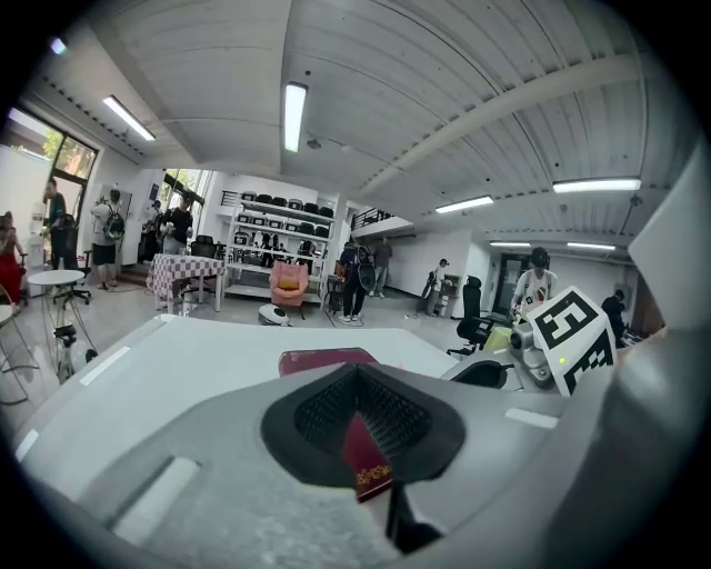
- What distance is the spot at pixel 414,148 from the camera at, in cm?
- Estimated at 203.4 cm.
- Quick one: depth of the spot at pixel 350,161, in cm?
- Roughly 277.5 cm.
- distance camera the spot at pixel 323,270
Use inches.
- It's 151.0 in away.
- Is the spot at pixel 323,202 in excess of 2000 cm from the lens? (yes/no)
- no
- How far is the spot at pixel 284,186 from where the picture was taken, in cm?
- I'd say 580.5 cm.
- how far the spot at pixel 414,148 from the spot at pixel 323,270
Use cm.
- approx 297.6 cm
